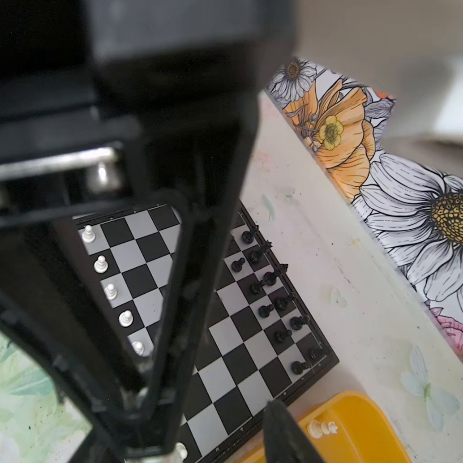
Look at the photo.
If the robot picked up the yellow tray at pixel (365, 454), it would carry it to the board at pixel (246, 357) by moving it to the left in the frame.
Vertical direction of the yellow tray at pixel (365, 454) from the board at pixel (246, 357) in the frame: down
